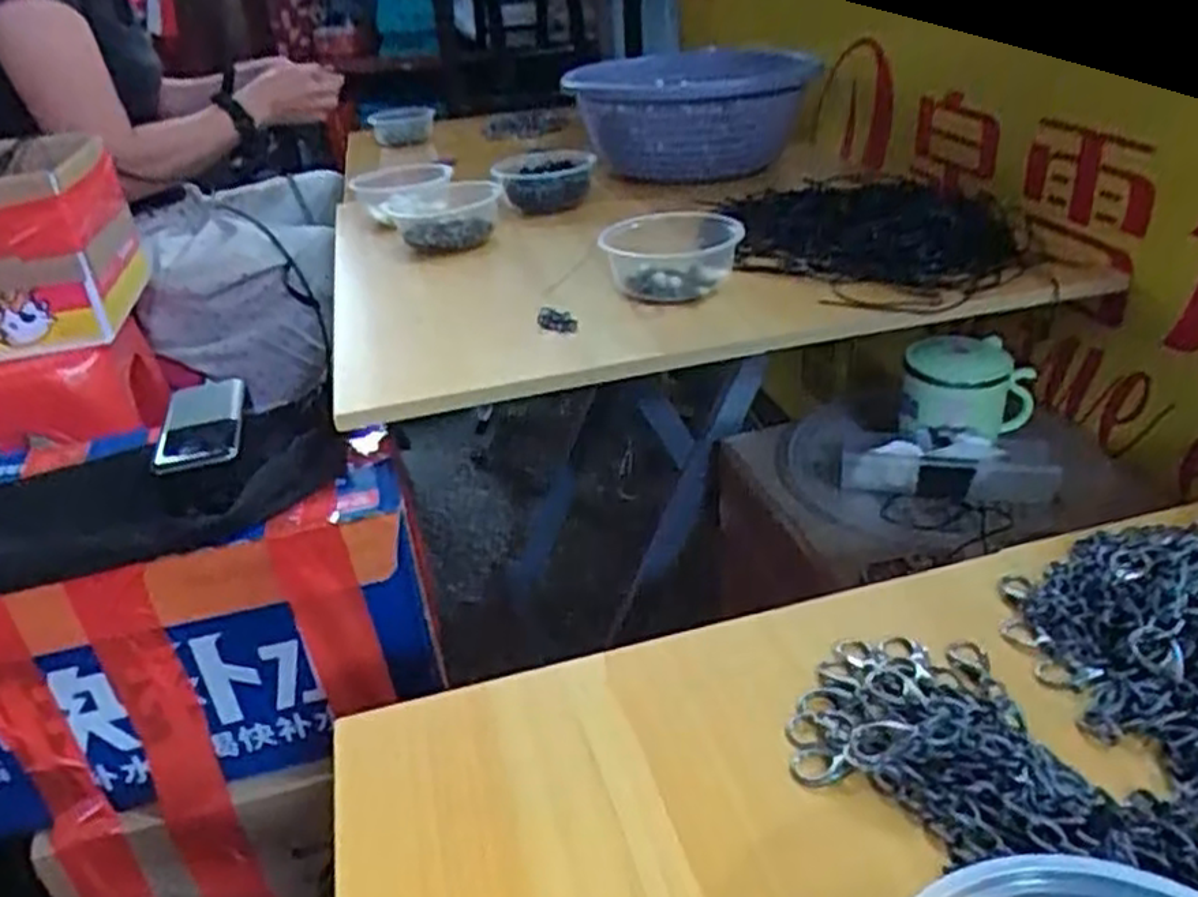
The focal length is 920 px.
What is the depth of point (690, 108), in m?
0.985
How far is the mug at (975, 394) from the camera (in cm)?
73.8
